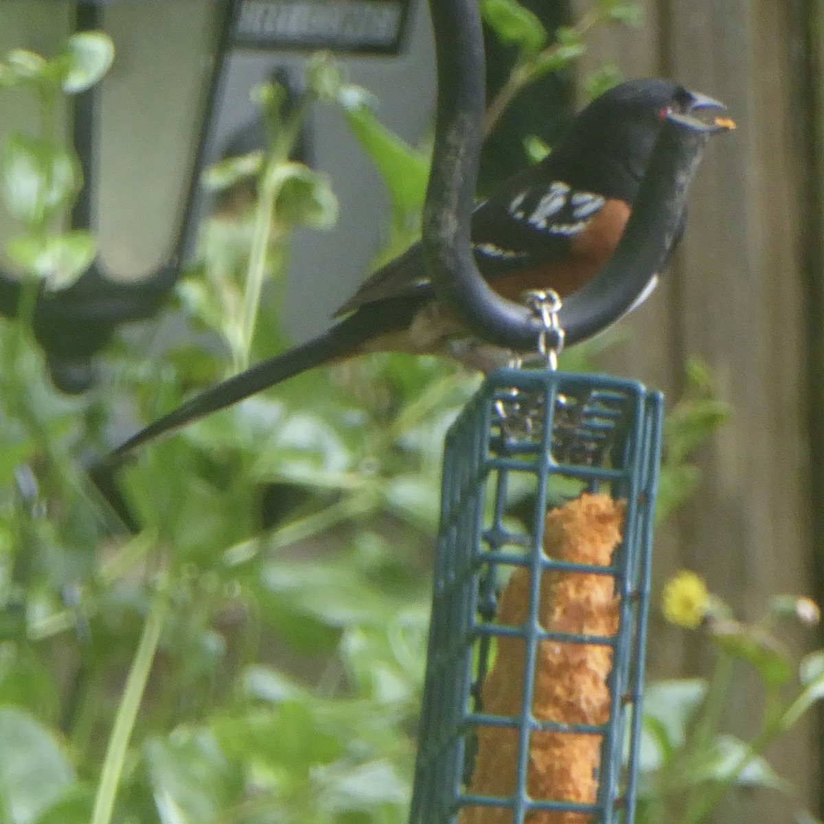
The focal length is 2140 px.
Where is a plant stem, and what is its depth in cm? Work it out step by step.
Pixel: (265, 228)
Opposite edges: (235, 369), (307, 95)
Span in the image = √((307 - 235)² + (369 - 95)²) = 283 px
True span ≈ 8.8 cm
Distance = focal length · true span / span in the image = 2140 · 8.8 / 283 = 66.5 cm
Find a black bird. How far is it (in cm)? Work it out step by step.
Pixel: (505, 246)
Opposite edges: (115, 459), (717, 103)
Span in the image = √((717 - 115)² + (459 - 103)²) = 699 px
True span ≈ 20.2 cm
Distance = focal length · true span / span in the image = 2140 · 20.2 / 699 = 61.8 cm
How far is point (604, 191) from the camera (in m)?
0.627
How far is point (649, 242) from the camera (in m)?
0.465
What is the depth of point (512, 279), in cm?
61.4
